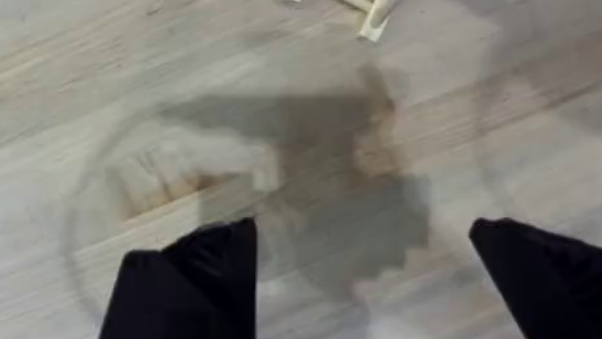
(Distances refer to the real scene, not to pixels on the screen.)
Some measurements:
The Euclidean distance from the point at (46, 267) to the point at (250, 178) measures 7.2 in.
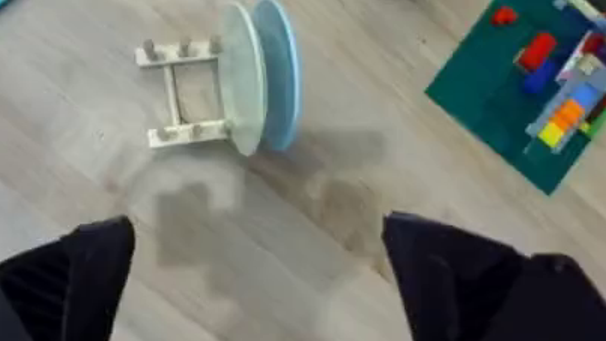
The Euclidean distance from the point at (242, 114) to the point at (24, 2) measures 8.2 in.
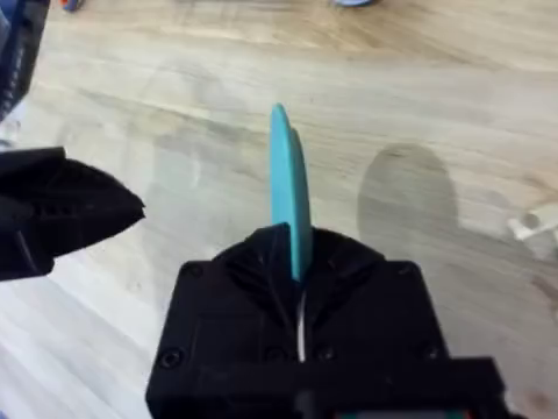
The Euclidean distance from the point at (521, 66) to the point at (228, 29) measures 11.9 in.
